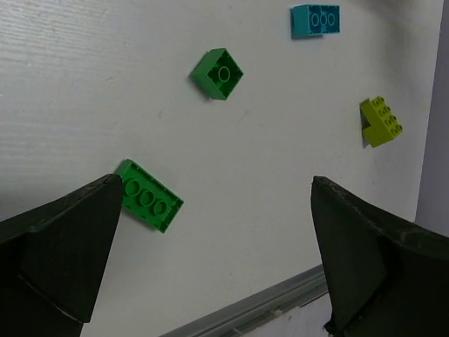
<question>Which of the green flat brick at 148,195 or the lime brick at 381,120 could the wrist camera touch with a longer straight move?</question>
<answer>the lime brick</answer>
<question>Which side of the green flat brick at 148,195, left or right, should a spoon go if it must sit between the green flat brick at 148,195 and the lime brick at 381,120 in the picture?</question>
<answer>right</answer>
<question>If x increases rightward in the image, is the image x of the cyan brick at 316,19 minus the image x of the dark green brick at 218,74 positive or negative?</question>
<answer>positive</answer>
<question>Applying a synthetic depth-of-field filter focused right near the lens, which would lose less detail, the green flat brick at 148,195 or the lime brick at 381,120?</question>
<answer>the green flat brick</answer>
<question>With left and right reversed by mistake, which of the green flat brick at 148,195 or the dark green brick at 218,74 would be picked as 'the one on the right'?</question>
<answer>the green flat brick</answer>
